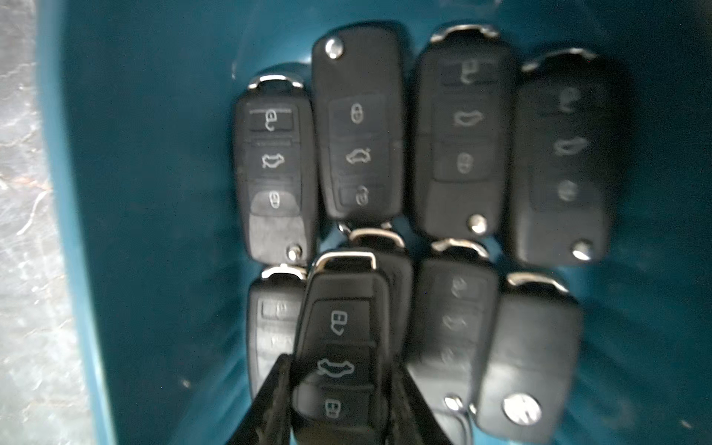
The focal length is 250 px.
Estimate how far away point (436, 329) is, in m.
0.099
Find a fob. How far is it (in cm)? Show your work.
Pixel: (275, 152)
Endpoints: (235, 172), (316, 168)
Apparent size = √((316 − 235)² + (172 − 168)²) = 81 px
Physical size ≈ 3.1 cm
Depth = focal length × physical size / apparent size = 250 × 3.1 / 81 = 9.6 cm
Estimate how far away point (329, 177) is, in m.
0.092
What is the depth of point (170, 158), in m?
0.072
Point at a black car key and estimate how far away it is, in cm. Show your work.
Pixel: (357, 71)
Endpoints: (316, 126), (402, 123)
Apparent size = √((402 − 316)² + (126 − 123)²) = 86 px
Physical size ≈ 3.0 cm
Depth = focal length × physical size / apparent size = 250 × 3.0 / 86 = 8.7 cm
